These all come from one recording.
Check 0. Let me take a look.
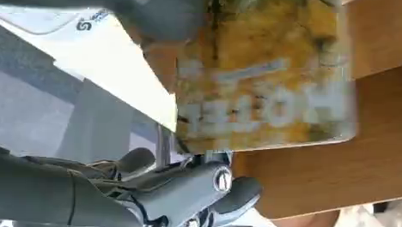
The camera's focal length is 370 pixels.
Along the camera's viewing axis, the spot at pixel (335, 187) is 0.183 meters out.
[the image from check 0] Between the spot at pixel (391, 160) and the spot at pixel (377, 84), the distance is 0.041 meters.
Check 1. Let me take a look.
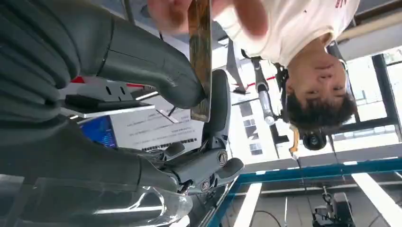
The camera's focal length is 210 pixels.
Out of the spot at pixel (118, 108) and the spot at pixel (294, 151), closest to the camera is the spot at pixel (118, 108).
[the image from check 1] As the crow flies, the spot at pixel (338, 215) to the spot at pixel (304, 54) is 1.562 meters.
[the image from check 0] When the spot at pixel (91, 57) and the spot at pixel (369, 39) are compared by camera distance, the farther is the spot at pixel (91, 57).
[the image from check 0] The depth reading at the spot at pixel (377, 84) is 0.195 meters.
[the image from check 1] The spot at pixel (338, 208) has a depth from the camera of 1.600 meters.
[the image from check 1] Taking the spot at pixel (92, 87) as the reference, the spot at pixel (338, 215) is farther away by 0.532 meters.
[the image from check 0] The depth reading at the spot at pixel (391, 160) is 0.177 meters.
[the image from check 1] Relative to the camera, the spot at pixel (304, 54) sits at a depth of 0.649 meters.
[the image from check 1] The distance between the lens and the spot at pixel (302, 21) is 0.603 meters.
